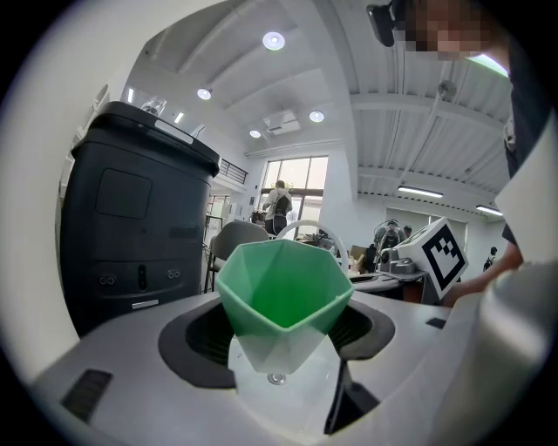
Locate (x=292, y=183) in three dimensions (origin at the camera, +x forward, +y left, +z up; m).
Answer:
(5.714, -0.622, 1.813)

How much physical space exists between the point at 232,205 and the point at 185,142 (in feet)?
21.95

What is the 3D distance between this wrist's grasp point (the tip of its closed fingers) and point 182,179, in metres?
0.48

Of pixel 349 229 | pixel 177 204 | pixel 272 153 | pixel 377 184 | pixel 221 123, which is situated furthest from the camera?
pixel 272 153

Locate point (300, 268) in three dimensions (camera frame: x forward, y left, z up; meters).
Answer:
(0.105, -0.018, -0.037)

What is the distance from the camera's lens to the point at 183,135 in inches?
11.67

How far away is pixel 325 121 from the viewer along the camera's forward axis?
13.055ft

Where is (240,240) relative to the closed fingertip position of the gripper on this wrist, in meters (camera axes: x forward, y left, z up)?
(0.628, 0.229, -0.045)

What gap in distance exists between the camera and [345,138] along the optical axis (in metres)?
1.71

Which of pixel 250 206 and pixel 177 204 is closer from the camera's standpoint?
pixel 177 204

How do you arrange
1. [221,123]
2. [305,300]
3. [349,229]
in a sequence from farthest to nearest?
[221,123], [349,229], [305,300]

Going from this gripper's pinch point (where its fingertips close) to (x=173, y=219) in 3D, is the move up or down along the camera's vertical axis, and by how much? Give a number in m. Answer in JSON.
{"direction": "up", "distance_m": 0.070}

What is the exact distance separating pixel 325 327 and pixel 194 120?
6.66m

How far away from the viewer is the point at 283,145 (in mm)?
5281

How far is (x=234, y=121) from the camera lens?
4.79 m

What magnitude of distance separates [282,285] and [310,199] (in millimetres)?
5430

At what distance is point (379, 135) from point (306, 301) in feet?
8.85

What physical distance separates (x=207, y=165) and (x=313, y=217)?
500.3 centimetres

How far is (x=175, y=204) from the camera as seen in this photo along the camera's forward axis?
1.239 feet

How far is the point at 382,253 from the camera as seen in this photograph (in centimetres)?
16.0

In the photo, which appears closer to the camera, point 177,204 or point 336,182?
point 177,204

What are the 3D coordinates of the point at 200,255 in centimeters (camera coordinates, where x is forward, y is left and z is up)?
(51.9, 34.3, -14.0)

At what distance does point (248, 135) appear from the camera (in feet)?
19.01

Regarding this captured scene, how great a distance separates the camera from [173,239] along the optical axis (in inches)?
15.10

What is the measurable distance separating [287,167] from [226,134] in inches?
128.33

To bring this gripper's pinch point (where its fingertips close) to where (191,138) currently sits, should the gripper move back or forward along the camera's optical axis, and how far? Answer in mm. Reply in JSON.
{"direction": "forward", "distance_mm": 211}
